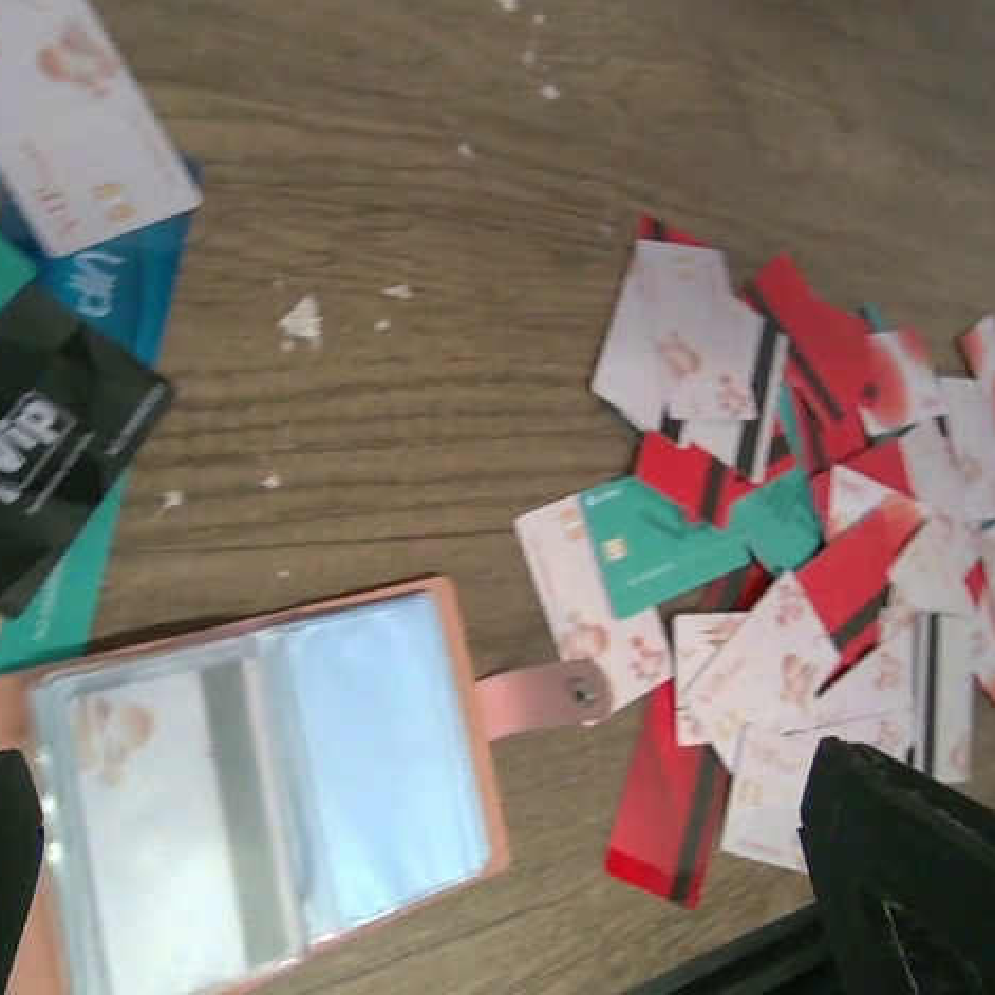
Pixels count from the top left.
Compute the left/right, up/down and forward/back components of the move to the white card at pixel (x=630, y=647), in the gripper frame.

8.6 cm right, 12.5 cm down, 20.7 cm forward

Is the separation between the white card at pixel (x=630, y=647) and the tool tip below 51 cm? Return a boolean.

True

